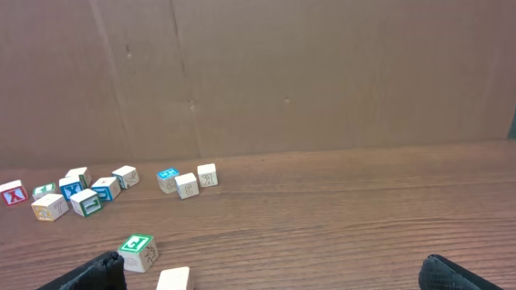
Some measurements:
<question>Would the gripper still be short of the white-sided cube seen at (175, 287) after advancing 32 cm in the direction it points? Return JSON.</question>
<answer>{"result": false}</answer>
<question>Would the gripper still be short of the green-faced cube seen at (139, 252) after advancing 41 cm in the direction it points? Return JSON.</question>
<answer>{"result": false}</answer>
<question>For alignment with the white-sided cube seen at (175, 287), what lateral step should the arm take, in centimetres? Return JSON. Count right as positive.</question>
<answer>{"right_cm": -10.2}</answer>
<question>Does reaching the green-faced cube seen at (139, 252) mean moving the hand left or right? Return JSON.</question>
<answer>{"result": "left"}</answer>
